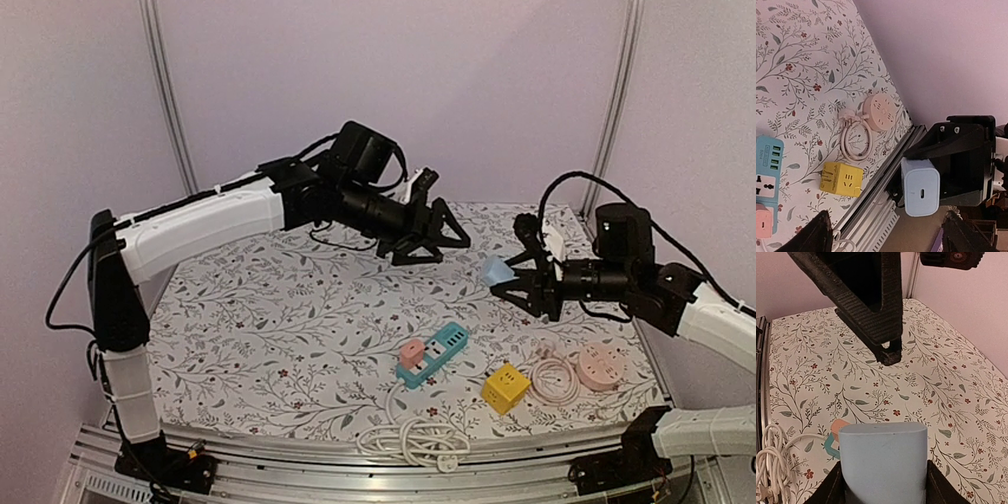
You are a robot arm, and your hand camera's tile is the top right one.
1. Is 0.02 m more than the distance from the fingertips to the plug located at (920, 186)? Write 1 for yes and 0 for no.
0
